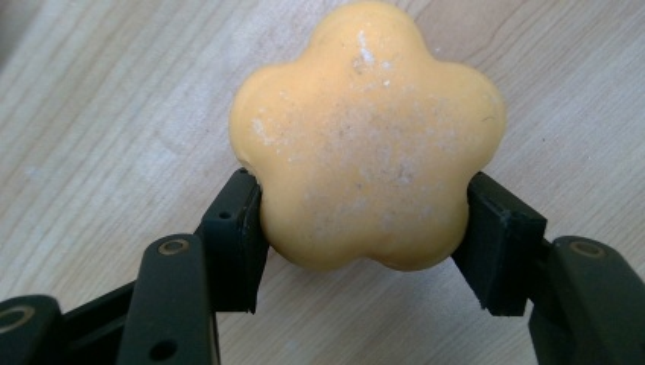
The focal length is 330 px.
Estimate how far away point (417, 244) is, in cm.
7.8
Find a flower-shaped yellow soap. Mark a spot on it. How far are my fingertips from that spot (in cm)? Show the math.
Where the fingertips would meet: pixel (352, 188), depth ≈ 11.2 cm
Flower-shaped yellow soap: pixel (368, 122), depth ≈ 7.2 cm
Ahead = object depth - fingertip depth = 7.2 - 11.2 = -4.0 cm
Right of the fingertips ≈ 0.0 cm
Down from the fingertips ≈ -1.5 cm
Distance = sqrt(ahead^2 + right^2 + down^2) = sqrt((-4.0)^2 + 0.0^2 + (-1.5)^2) = 4.3 cm
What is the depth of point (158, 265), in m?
0.064
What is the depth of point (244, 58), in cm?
10.7
